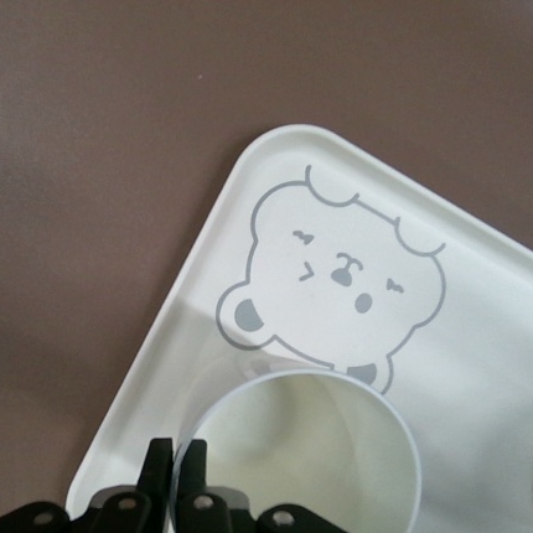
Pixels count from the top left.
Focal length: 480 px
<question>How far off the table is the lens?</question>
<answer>22.1 cm</answer>
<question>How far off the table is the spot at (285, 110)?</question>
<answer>0.0 cm</answer>
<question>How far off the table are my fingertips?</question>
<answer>6.1 cm</answer>
